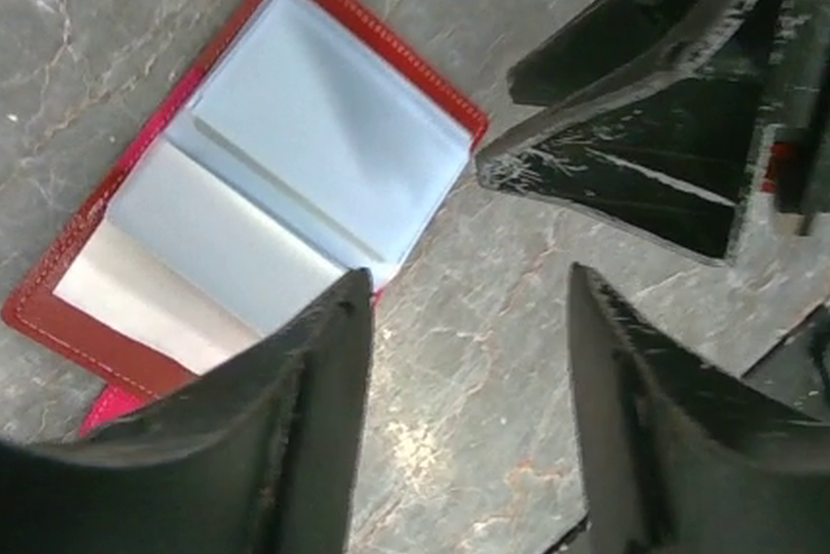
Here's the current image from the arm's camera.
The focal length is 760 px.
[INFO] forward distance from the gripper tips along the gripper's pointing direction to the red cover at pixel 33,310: 4.5 cm
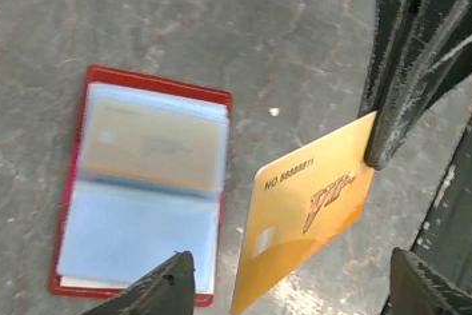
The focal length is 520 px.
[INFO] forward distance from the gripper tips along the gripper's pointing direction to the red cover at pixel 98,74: 21.9 cm
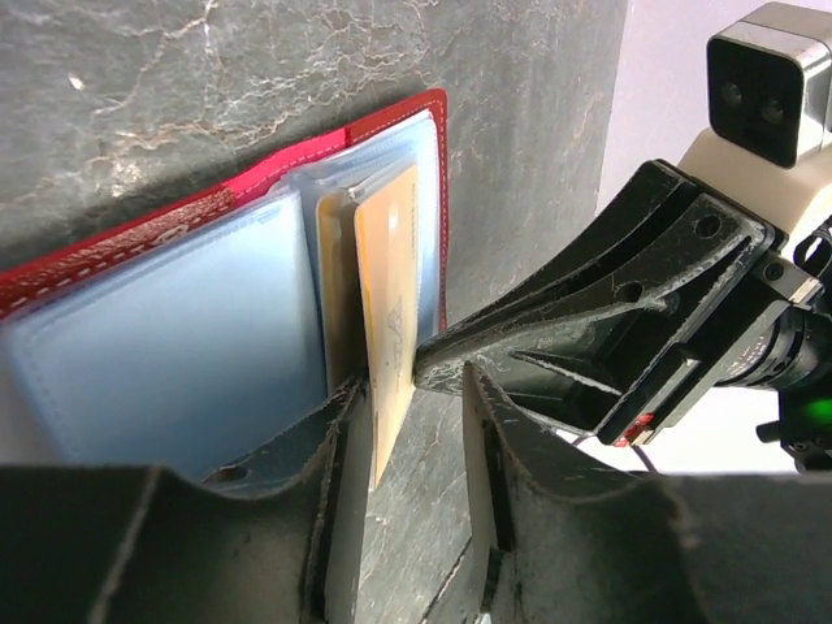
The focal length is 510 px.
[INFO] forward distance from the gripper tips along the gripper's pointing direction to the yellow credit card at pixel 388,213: 2.4 cm
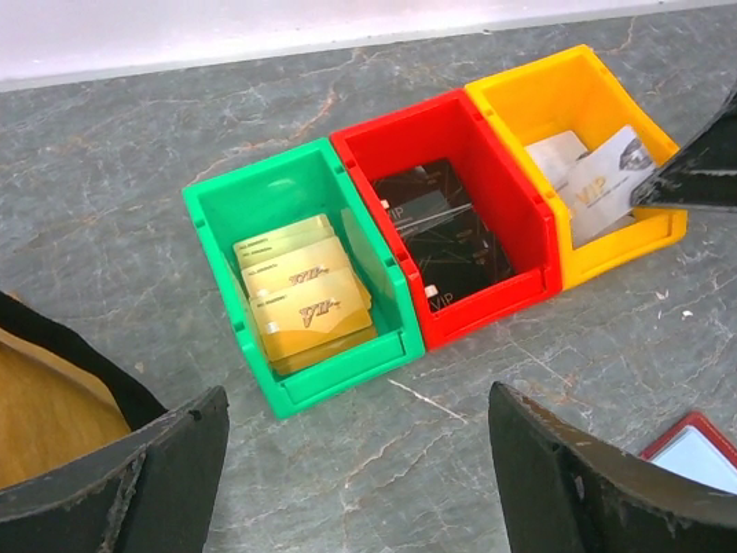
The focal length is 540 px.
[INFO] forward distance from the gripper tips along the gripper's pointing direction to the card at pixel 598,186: 28.3 cm
